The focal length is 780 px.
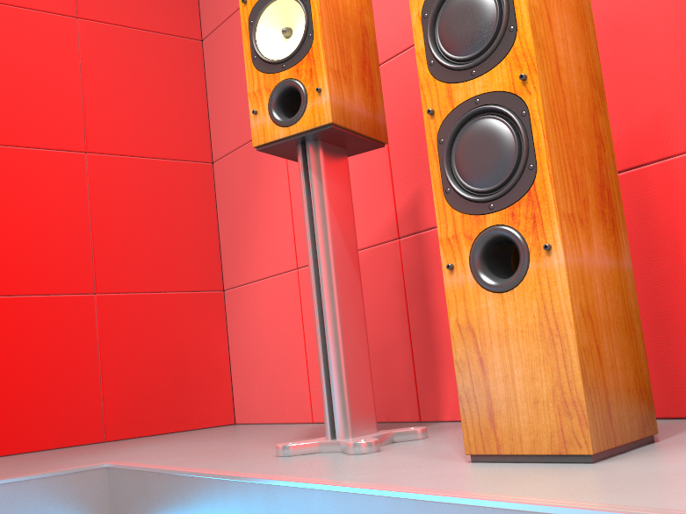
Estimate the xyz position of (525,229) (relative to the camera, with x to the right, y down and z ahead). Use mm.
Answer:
(262, -39, 1131)

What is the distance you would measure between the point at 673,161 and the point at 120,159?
1898 millimetres

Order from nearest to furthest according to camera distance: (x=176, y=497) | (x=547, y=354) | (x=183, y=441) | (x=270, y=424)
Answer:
(x=547, y=354)
(x=176, y=497)
(x=183, y=441)
(x=270, y=424)

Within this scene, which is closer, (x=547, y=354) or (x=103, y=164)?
(x=547, y=354)

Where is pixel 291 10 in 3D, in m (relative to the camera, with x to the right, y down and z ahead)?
(-0.11, -0.51, 1.63)

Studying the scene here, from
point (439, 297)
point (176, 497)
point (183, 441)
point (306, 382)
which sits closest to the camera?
point (176, 497)

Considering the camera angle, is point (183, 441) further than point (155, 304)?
No

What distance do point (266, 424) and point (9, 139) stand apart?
1.29 meters

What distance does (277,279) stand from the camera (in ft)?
8.65

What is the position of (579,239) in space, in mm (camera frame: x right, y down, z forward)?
(339, -24, 1135)

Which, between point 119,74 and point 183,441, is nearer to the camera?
point 183,441

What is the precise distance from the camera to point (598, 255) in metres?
1.17

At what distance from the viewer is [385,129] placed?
173cm

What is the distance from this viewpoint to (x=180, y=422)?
2.73 metres

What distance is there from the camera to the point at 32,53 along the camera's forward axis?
2.64 metres

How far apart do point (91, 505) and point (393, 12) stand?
1493 mm

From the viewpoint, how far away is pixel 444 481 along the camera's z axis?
3.36 ft

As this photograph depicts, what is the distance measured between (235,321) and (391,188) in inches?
37.8

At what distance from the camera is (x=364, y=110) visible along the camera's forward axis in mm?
1664

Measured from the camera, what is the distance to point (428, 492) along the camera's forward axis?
0.93 m

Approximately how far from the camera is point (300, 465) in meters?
1.36

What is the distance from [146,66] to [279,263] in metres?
0.94

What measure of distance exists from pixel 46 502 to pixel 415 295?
41.0 inches
